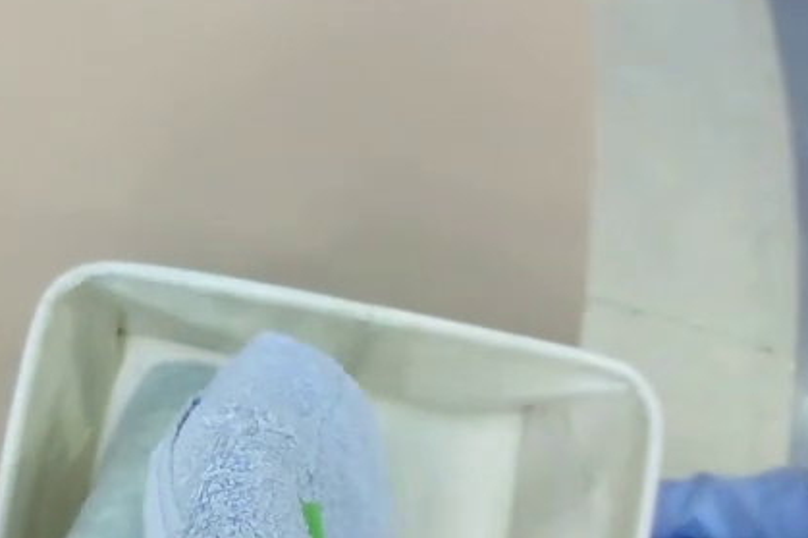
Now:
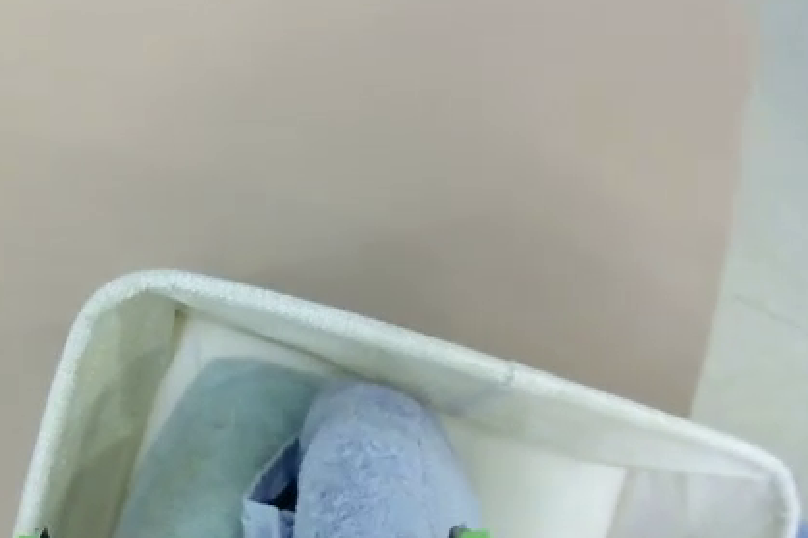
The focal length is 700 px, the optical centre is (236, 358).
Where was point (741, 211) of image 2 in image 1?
[657, 233]
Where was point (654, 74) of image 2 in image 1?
[509, 96]
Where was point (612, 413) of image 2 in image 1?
[464, 338]
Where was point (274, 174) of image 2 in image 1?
[192, 214]
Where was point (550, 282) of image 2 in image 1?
[433, 277]
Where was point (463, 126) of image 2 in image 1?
[345, 159]
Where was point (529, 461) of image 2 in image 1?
[433, 429]
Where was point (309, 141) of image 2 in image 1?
[218, 185]
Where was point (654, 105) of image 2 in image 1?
[511, 121]
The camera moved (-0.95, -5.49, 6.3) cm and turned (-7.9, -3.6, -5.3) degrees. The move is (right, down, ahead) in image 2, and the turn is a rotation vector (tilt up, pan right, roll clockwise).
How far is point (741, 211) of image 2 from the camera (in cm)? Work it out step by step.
In image 1: (657, 233)
Lens distortion: too large to triangulate
Depth by eye ≈ 116.0 cm
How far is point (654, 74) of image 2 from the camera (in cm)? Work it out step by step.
In image 1: (509, 96)
Lens distortion: too large to triangulate
Depth by eye ≈ 33.6 cm
